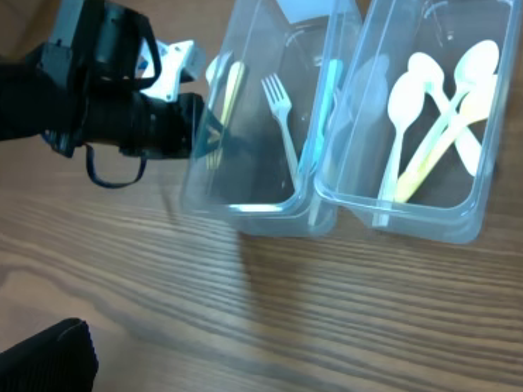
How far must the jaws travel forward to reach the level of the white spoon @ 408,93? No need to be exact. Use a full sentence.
Along the tool axis, the white spoon @ 408,93 sits beyond the tool tip by 40 cm.
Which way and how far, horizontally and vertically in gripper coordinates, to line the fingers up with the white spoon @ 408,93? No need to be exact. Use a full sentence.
The in-plane displacement from the gripper axis to the white spoon @ 408,93 amounts to 9 cm right and 5 cm down.
